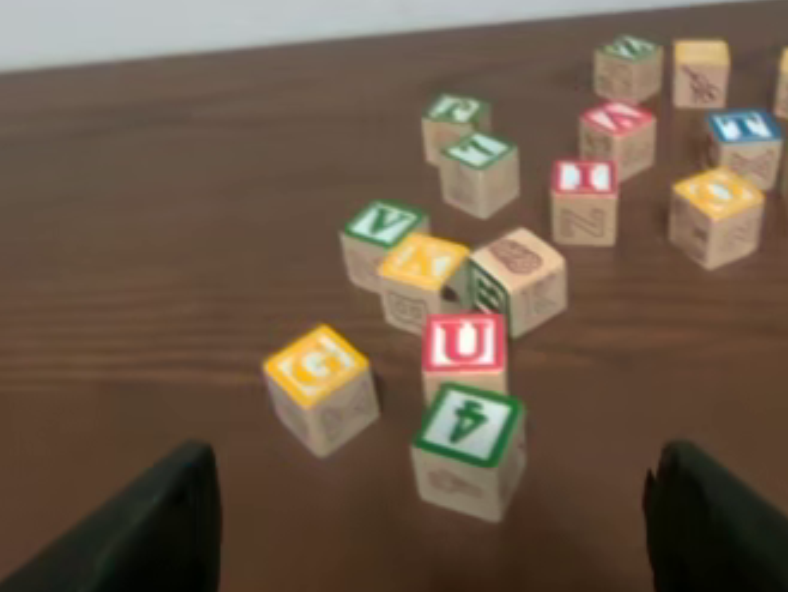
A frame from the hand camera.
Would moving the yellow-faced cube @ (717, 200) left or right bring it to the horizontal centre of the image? left
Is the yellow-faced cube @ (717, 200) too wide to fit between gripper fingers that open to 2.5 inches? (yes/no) no
